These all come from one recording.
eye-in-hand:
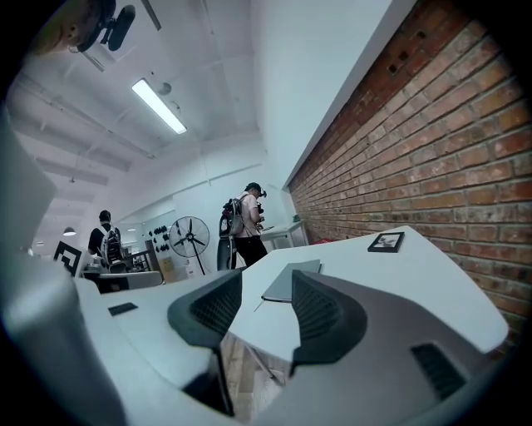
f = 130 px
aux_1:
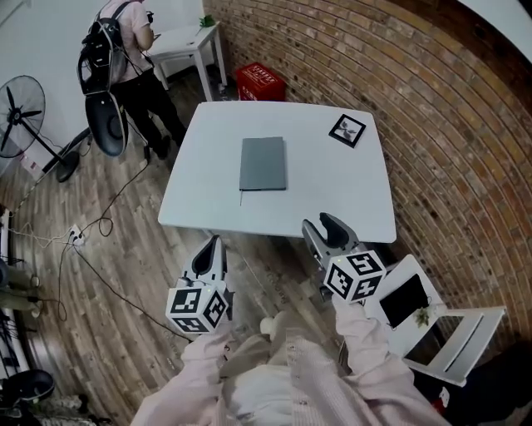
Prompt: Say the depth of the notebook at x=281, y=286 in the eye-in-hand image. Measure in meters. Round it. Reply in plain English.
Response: The notebook at x=281, y=286 in the eye-in-hand image sits about 0.4m away.

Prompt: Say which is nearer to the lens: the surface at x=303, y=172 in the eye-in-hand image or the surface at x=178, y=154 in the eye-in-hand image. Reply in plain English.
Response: the surface at x=303, y=172 in the eye-in-hand image

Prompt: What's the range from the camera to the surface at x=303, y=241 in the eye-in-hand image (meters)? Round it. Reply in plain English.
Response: Roughly 2.4m.

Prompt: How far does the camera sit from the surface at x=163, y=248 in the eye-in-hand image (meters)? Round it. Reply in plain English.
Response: About 4.1m from the camera.

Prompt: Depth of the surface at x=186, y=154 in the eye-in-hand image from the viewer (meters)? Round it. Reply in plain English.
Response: Roughly 2.6m.

